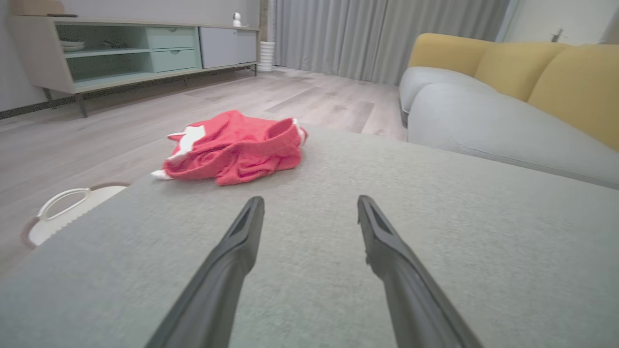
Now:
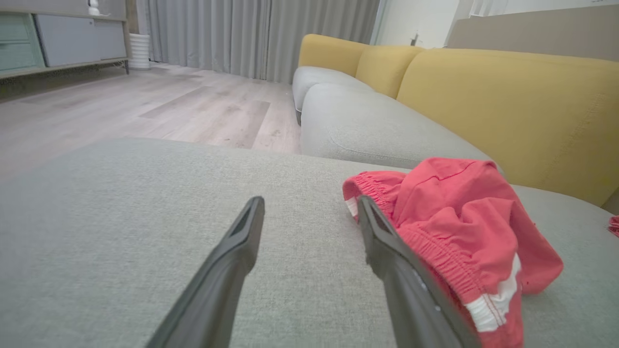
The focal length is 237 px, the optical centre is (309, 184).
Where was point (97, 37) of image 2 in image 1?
[238, 45]
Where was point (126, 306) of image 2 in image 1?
[320, 217]
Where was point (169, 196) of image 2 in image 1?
[329, 159]
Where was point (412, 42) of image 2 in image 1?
[553, 38]
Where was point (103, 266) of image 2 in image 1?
[299, 193]
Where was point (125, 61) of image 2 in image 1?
[254, 64]
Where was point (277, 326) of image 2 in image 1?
[430, 255]
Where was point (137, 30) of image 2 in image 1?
[266, 38]
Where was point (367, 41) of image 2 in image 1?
[493, 39]
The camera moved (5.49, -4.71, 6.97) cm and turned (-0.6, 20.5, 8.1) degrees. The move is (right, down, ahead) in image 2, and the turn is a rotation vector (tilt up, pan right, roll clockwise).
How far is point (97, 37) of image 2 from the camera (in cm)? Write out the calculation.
Same point in image 1: (238, 45)
Lens distortion: too large to triangulate
Depth ≈ 182.7 cm
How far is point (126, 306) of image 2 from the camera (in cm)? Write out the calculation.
Same point in image 1: (320, 217)
Lens distortion: too large to triangulate
Depth ≈ 15.2 cm
